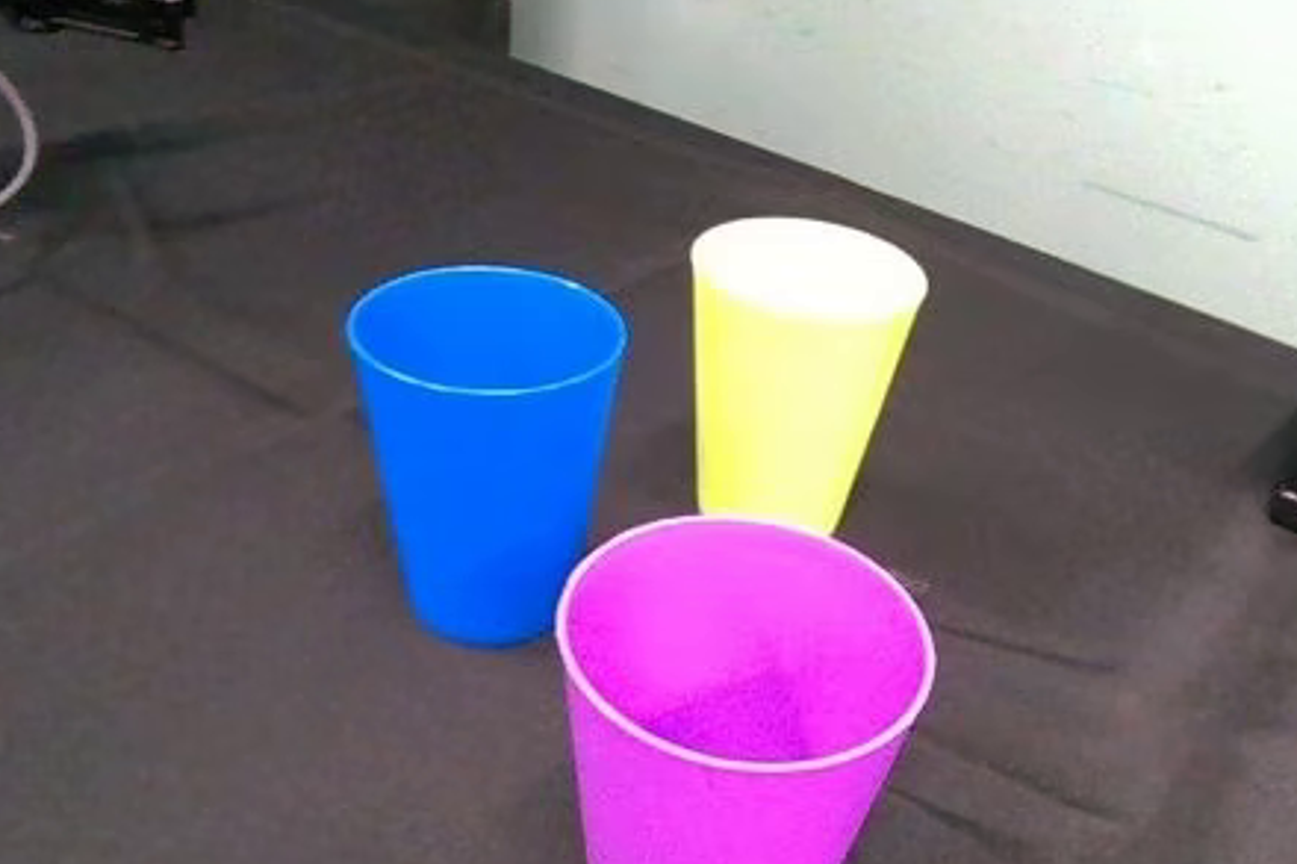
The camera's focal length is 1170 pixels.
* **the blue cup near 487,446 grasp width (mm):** 54
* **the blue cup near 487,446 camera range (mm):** 254
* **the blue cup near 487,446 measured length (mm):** 94
